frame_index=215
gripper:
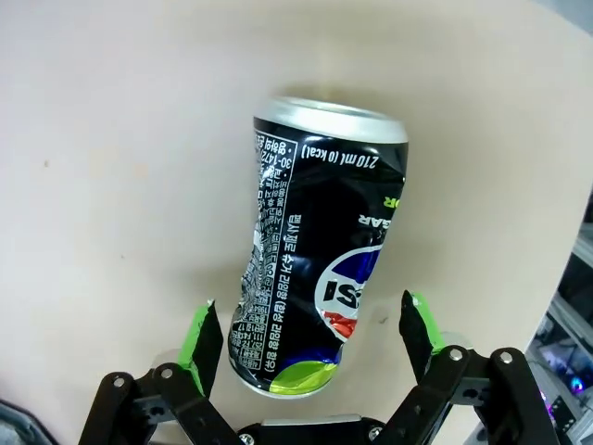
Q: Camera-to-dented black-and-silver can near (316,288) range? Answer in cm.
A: 11.1 centimetres
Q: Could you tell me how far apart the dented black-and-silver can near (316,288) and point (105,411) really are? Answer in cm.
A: 7.8 centimetres
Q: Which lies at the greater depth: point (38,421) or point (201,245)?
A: point (38,421)
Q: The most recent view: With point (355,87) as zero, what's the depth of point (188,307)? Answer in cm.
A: 4.1 centimetres
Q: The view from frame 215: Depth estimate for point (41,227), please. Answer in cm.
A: 14.2 centimetres
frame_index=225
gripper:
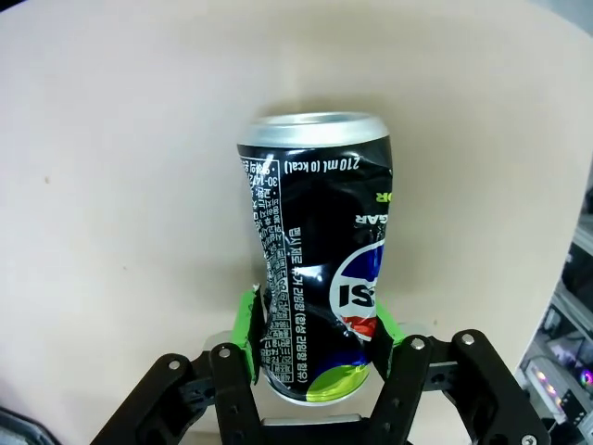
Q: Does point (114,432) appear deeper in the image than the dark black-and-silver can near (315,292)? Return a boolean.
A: false
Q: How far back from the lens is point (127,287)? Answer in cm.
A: 16.1 centimetres
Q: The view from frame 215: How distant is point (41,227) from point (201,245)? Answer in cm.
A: 9.2 centimetres
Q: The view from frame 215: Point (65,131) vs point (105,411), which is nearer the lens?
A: point (105,411)
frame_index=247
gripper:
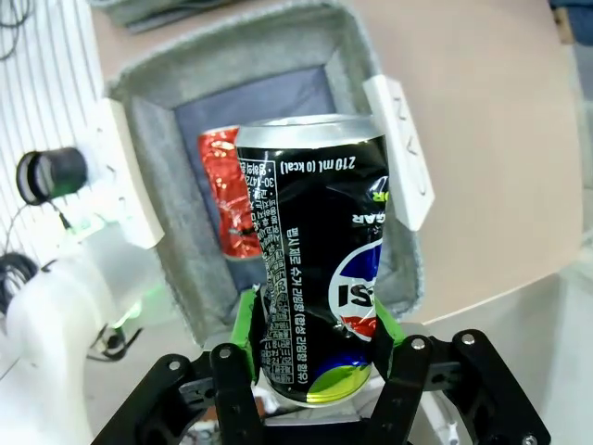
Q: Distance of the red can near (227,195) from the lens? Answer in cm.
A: 30.1 centimetres
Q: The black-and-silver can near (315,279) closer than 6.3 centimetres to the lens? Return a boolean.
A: false
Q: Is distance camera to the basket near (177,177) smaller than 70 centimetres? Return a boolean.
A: true
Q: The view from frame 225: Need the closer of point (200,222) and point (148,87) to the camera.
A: point (148,87)
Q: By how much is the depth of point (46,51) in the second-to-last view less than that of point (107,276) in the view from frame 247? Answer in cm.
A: 28.1 centimetres
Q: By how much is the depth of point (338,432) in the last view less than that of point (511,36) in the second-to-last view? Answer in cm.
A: 3.9 centimetres
